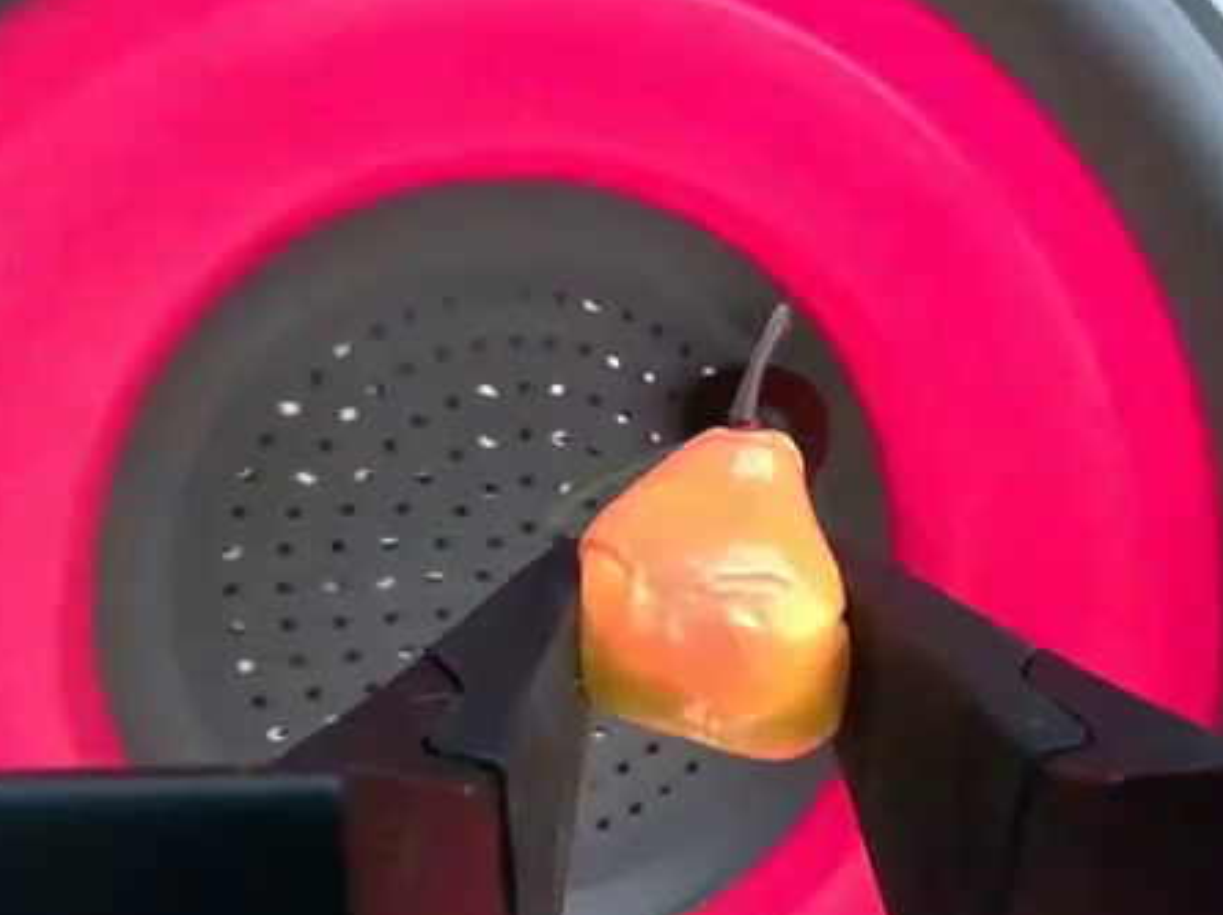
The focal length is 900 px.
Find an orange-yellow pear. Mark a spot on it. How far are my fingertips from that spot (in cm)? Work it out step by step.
Where the fingertips would meet: pixel (723, 588), depth ≈ 10.9 cm
Orange-yellow pear: pixel (710, 578), depth ≈ 8.9 cm
Ahead = object depth − fingertip depth = 8.9 − 10.9 = -2.0 cm
Right of the fingertips ≈ -0.3 cm
Down from the fingertips ≈ -0.4 cm
Distance = √(ahead² + right² + down²) = √((-2.0)² + (-0.3)² + (-0.4)²) = 2.1 cm
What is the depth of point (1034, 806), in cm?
5.8
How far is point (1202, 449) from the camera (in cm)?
12.4
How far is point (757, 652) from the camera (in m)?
0.086
